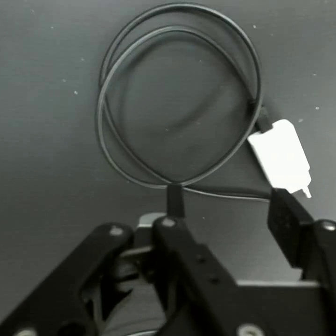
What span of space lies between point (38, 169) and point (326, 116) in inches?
10.76

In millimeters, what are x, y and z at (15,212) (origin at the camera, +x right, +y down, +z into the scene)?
(-152, 45, 342)

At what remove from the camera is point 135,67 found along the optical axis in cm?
28.8

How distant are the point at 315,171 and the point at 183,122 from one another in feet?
0.467

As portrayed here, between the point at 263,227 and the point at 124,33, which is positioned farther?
the point at 263,227

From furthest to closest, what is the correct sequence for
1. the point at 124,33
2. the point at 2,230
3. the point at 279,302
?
the point at 2,230 → the point at 124,33 → the point at 279,302

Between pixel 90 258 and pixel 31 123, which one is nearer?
pixel 90 258

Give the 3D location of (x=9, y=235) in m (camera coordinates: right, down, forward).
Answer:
(-0.163, 0.069, 0.352)

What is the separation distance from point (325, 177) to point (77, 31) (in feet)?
0.883

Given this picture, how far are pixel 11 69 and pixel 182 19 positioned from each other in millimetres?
146

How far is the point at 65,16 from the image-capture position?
269 millimetres

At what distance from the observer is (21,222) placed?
34.7 cm

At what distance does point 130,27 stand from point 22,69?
0.315 ft

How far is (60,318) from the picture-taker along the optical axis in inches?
3.17

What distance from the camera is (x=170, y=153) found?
1.062ft

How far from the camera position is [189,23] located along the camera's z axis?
0.276 metres

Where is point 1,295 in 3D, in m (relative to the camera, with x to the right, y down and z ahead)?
(-0.188, 0.145, 0.386)

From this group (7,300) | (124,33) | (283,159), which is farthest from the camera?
(7,300)

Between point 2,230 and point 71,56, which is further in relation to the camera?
point 2,230

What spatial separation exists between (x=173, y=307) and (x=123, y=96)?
0.734 ft

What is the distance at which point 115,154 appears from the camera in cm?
32.1

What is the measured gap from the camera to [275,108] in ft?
1.021

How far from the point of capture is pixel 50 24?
270 mm
